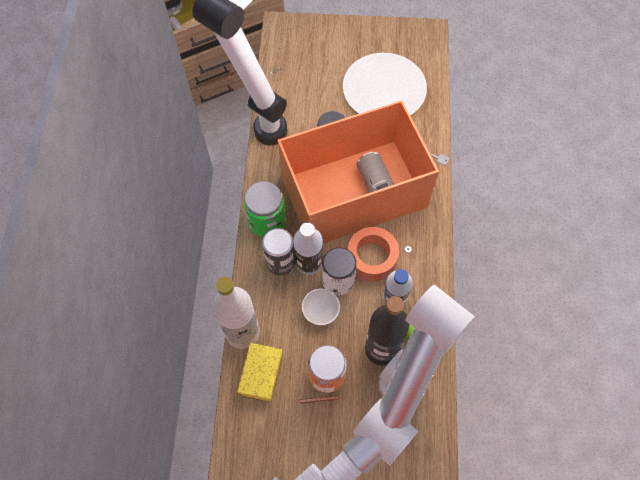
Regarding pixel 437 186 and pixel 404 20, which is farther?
pixel 404 20

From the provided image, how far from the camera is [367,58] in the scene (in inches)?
70.18

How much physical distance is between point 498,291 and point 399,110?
3.774 feet

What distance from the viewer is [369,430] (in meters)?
1.102

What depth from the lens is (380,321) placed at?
50.17 inches

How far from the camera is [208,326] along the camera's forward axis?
2447 mm

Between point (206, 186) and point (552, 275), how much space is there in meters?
1.345

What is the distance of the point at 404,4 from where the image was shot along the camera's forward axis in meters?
3.059

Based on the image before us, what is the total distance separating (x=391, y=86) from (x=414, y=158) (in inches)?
10.89

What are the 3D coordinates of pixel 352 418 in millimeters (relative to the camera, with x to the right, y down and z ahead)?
(68, 374, 1419)

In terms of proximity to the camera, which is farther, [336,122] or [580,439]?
[580,439]

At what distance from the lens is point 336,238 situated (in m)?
1.586

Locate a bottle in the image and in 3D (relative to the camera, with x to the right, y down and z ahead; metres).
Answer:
[386,332], at (0.125, 0.174, 1.277)

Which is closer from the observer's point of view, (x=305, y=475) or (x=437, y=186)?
(x=305, y=475)

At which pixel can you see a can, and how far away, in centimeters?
(279,251), 144.3 centimeters

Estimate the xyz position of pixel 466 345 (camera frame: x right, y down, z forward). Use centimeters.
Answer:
(52.2, 37.6, 241.4)

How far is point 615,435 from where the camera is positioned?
7.497ft

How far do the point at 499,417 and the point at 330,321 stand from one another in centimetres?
110.7

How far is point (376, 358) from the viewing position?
142.3 centimetres
